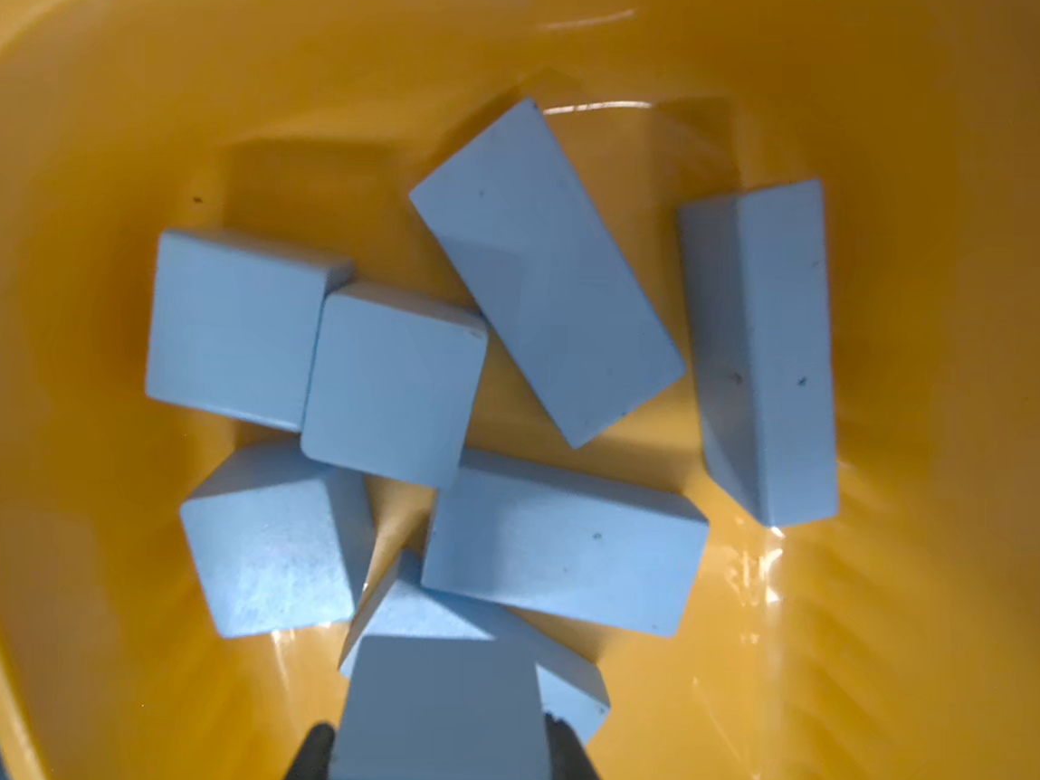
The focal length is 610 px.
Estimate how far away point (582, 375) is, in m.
0.125
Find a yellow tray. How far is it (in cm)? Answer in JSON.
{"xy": [237, 58], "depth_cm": 9.0}
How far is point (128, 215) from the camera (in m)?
0.111
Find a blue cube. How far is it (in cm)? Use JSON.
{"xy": [400, 356], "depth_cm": 11.0}
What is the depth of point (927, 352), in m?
0.106
